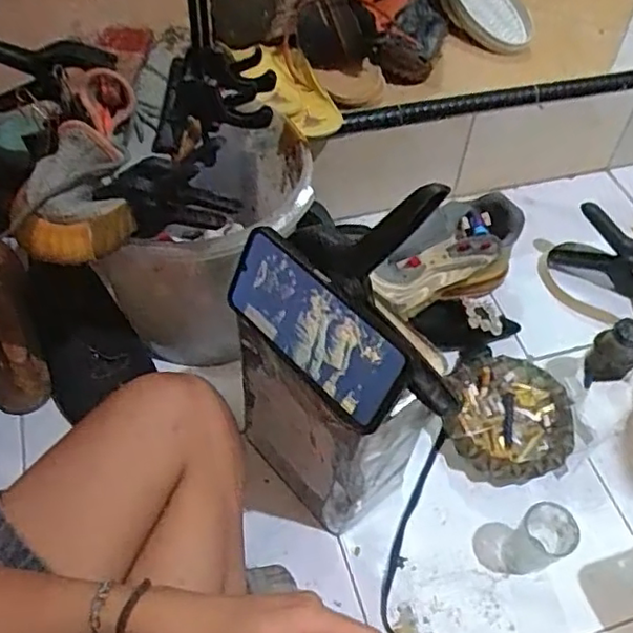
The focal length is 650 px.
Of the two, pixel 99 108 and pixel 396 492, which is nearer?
pixel 99 108

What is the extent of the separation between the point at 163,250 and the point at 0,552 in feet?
0.89

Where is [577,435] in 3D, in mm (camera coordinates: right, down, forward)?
(284, 129, 706)

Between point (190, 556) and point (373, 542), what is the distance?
0.24 meters

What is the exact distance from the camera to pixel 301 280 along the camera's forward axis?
1.590ft

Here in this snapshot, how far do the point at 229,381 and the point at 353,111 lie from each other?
1.198ft

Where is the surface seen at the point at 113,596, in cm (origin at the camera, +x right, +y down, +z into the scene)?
(-12.9, 17.8, 41.2)

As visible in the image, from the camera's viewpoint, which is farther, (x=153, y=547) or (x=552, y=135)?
(x=552, y=135)

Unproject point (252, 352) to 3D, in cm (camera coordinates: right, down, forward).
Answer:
(-5.6, 3.1, 57.5)

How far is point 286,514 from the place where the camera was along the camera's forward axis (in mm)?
675

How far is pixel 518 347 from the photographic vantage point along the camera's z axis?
82.9 cm

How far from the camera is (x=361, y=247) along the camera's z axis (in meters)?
0.47

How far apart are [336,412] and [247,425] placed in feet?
0.86

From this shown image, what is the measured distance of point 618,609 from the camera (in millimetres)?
638

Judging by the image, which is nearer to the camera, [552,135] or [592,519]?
[592,519]

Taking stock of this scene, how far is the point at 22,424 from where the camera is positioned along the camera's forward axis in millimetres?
716

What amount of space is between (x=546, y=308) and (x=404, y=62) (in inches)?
14.58

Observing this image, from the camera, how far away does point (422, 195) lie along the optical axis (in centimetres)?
40.6

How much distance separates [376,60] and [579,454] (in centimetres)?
54.6

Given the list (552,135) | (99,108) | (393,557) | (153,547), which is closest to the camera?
(153,547)

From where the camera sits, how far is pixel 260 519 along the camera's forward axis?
26.21 inches

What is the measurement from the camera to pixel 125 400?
515 mm

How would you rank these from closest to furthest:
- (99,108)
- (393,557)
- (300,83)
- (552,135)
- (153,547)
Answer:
(153,547) → (99,108) → (393,557) → (300,83) → (552,135)
